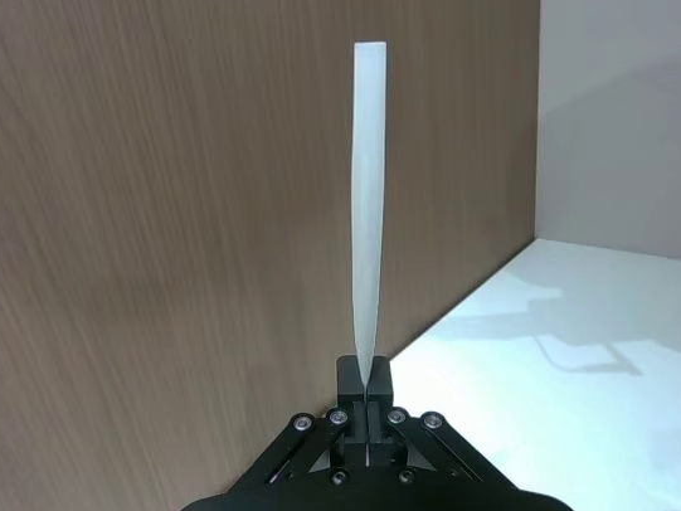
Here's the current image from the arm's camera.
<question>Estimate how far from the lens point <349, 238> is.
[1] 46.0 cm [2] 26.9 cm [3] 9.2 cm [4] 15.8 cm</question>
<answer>1</answer>
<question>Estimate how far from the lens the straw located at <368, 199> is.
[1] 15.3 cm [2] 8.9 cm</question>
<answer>1</answer>
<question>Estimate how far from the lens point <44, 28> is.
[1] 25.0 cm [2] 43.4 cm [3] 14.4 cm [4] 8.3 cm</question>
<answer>1</answer>
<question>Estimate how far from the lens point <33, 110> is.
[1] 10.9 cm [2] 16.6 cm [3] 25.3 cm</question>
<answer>3</answer>
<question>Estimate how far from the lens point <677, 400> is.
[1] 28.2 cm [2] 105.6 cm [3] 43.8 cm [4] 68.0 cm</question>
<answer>3</answer>
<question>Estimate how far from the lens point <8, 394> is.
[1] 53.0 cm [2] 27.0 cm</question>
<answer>2</answer>
